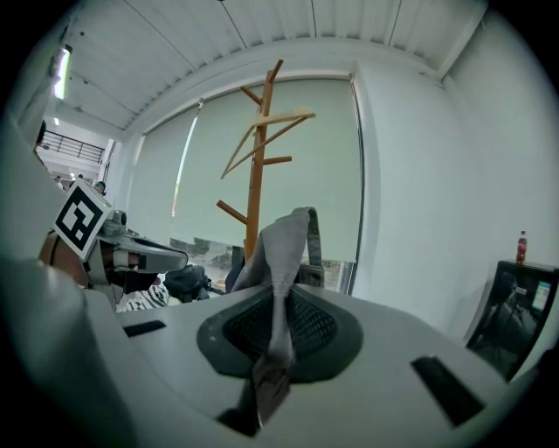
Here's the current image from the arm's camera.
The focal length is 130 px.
Q1. From pixel [231, 124], how far is pixel [215, 226]? I need it in centimeters. Leave out the unit.
A1. 101.2

Q2. Figure out whether pixel [358, 153] or pixel [231, 124] is nearer the camera.
A2. pixel [358, 153]

Q3. Work out whether pixel [215, 226] or pixel [301, 240] is the more distant one.
A3. pixel [215, 226]

